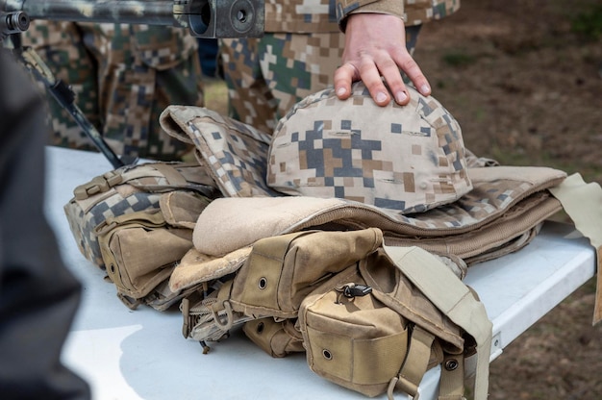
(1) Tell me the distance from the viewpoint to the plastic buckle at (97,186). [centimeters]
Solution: 173.3 cm
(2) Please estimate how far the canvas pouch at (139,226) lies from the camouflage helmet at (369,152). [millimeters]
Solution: 306 mm
